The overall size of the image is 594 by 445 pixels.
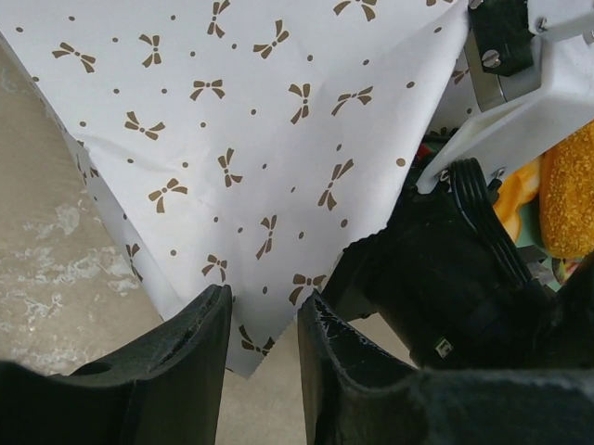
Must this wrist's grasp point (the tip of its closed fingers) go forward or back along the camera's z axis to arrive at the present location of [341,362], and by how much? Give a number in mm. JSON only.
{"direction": "back", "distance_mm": 72}

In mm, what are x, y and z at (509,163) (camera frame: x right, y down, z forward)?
(85, -24, 163)

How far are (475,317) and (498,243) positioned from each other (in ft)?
0.10

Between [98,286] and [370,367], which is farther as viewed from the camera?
[98,286]

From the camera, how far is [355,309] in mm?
188

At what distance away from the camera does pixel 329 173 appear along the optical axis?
0.15 m

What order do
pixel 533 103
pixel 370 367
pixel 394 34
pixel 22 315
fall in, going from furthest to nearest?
pixel 22 315, pixel 394 34, pixel 533 103, pixel 370 367

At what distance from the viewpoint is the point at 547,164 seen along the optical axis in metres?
0.32

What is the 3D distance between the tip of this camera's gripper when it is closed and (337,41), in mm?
105

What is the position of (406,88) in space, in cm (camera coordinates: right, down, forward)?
(3.7, -4.6, 13.8)

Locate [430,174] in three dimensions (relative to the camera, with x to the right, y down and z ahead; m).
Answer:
(0.050, -0.018, 0.153)

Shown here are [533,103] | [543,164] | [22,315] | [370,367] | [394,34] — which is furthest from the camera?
[543,164]

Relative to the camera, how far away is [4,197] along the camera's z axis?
0.842 ft

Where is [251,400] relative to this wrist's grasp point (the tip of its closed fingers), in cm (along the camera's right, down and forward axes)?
(-2.2, 10.8, 14.7)

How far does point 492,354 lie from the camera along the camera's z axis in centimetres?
13.7

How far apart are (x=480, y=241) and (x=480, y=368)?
0.05 m

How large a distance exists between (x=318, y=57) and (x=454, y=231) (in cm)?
9.0

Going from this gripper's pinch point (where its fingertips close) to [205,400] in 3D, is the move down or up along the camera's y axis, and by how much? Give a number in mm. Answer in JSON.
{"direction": "down", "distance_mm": 22}

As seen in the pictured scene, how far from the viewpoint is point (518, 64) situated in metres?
0.13

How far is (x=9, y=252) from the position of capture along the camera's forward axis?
25.7 cm

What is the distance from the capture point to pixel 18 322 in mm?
257

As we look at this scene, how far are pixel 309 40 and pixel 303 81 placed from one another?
17mm

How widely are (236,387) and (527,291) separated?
219 mm

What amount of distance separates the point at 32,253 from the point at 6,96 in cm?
10.6

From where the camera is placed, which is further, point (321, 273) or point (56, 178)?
point (56, 178)

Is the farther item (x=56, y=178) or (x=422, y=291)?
(x=56, y=178)

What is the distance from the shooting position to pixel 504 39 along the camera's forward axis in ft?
0.42
